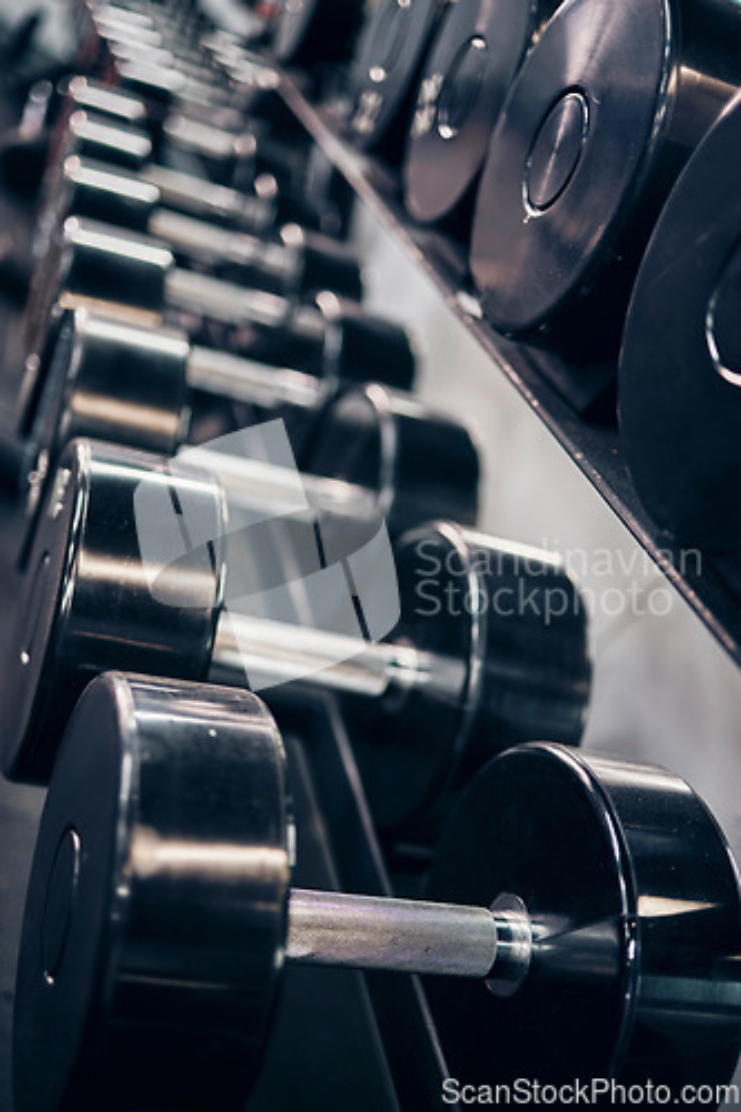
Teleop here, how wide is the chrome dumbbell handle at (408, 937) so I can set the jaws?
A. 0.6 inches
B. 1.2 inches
B
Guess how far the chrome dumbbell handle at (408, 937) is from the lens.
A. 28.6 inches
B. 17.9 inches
A
